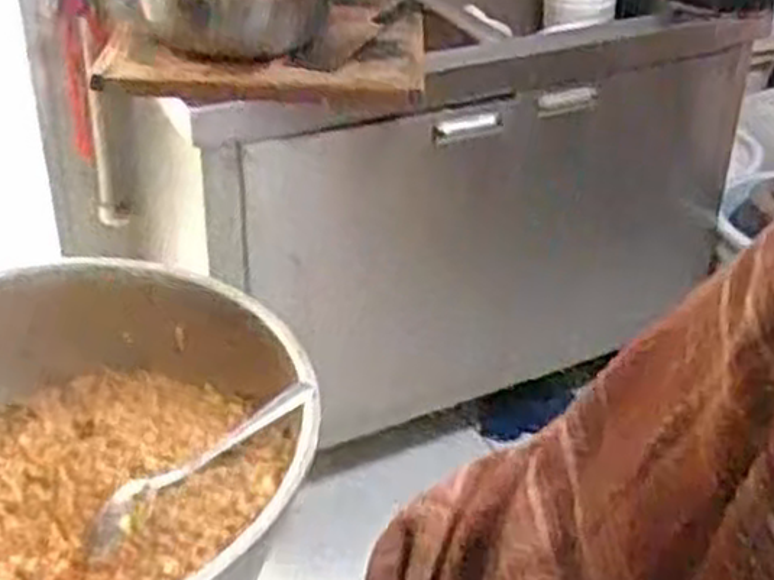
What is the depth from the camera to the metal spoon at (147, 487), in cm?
67.8
